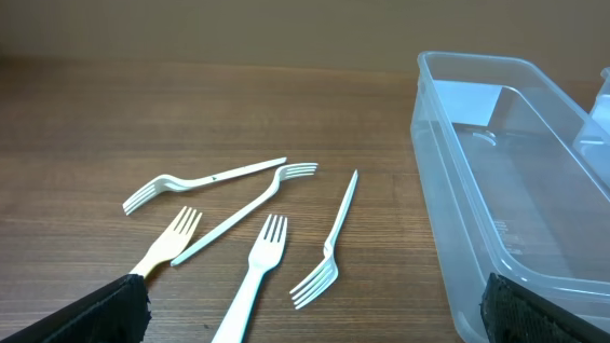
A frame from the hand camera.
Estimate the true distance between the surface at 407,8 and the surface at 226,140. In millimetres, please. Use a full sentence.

The distance from the surface at 407,8 to the surface at 226,140 is 349 mm.

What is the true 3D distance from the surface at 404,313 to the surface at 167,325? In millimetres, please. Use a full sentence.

The estimated distance from the surface at 167,325 to the surface at 404,313 is 168 mm.

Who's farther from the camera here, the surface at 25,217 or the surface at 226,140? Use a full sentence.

Of the two, the surface at 25,217 and the surface at 226,140, the farther is the surface at 226,140.

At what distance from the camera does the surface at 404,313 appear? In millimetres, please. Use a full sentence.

The surface at 404,313 has a depth from the camera of 254 mm.

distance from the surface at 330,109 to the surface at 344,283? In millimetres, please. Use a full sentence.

The vector from the surface at 330,109 to the surface at 344,283 has a length of 277 mm.

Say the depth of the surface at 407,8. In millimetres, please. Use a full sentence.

The estimated depth of the surface at 407,8 from the camera is 532 mm.

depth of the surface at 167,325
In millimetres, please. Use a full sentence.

Looking through the camera, the surface at 167,325 is about 245 mm away.

